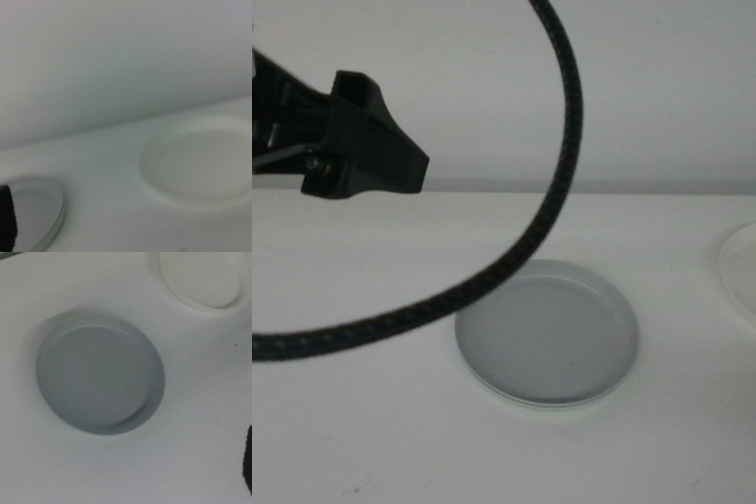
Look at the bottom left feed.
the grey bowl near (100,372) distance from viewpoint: 0.45 meters.
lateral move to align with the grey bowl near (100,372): 0.01 meters to the left.
